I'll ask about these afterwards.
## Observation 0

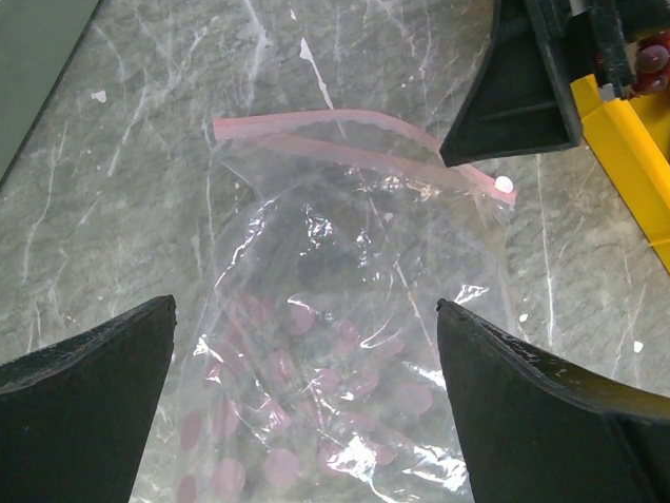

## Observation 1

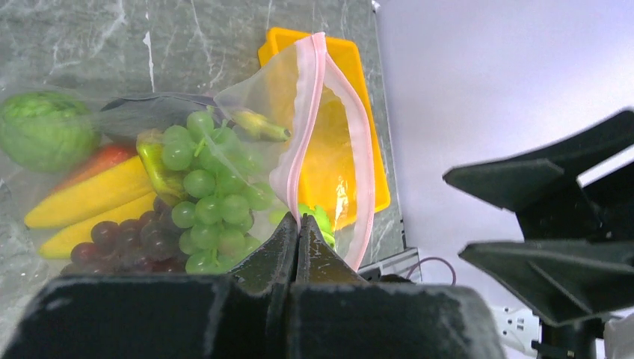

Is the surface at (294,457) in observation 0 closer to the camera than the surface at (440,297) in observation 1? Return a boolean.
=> false
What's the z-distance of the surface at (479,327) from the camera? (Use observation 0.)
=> roughly 114 mm
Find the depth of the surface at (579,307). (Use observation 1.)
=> roughly 192 mm
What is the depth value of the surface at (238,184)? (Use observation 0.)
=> roughly 374 mm
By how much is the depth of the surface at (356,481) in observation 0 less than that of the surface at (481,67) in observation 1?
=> 408 mm
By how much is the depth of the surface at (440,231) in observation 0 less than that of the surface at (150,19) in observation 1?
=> 79 mm
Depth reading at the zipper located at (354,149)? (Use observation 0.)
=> roughly 392 mm
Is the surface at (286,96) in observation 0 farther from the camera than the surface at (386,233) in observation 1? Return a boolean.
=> false
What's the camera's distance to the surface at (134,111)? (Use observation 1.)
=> roughly 431 mm
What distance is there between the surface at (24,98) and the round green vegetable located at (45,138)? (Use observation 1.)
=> roughly 49 mm
